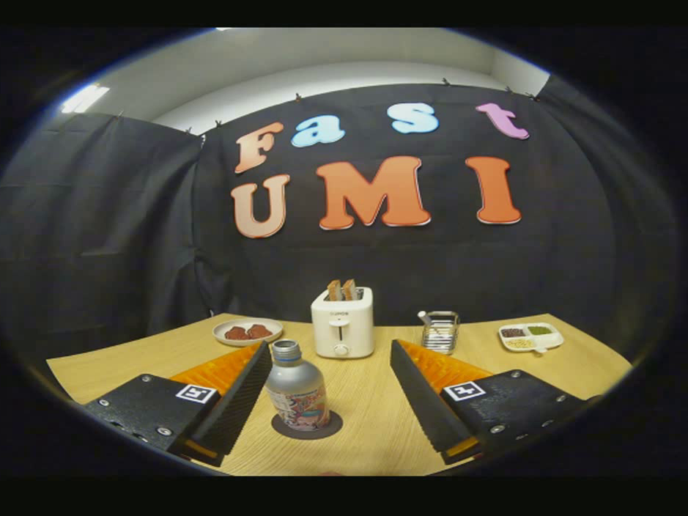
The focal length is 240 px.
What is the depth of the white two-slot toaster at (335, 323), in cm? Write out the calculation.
Actual span ≈ 12.2 cm
Edge pixels: (313, 324), (373, 322)
Span in pixels = √((373 - 313)² + (324 - 322)²) = 60 px
Depth = focal length × actual span / span in pixels = 240 × 12.2 / 60 = 48.8 cm
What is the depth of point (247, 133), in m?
0.887
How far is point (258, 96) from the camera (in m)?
0.913
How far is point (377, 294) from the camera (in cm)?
74.8
